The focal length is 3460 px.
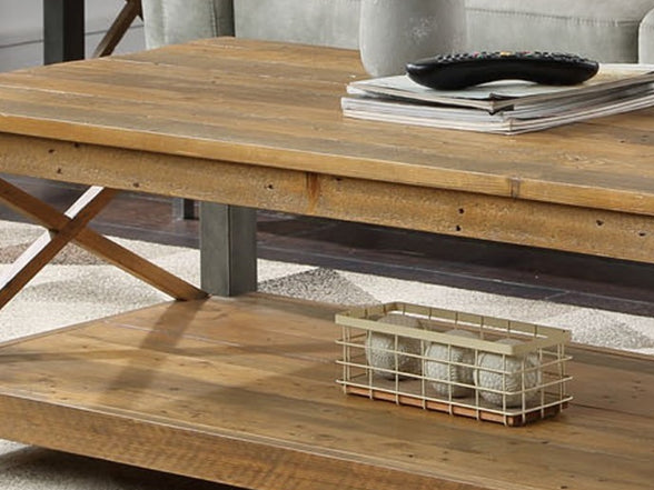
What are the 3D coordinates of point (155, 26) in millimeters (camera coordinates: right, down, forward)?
(-286, -365, 5773)

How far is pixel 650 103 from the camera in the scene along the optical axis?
11.7 feet

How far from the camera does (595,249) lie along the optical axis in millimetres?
2954

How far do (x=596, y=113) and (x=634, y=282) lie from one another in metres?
1.68

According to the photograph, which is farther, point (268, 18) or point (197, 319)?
point (268, 18)

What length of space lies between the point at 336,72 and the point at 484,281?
3.99 ft

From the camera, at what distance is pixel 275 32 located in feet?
18.0

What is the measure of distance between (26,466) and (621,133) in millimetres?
830

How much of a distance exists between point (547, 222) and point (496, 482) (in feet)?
0.97

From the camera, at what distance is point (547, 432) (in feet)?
11.2

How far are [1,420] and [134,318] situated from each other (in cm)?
52

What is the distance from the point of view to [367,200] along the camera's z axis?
125 inches

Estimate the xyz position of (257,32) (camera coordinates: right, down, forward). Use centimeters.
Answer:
(-11, -34, 551)

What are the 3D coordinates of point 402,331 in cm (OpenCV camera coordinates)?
(8, 9, 357)

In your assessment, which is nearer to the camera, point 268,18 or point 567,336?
point 567,336

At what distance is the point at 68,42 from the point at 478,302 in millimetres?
1800

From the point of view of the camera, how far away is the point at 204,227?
4.35 m

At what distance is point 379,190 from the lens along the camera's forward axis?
3.15 meters

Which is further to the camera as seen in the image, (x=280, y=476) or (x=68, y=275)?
(x=68, y=275)

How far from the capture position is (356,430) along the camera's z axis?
135 inches

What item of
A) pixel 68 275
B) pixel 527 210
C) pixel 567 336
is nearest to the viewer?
pixel 527 210

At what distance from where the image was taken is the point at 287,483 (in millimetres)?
3349

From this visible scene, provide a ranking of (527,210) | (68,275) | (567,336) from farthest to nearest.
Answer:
(68,275) > (567,336) > (527,210)
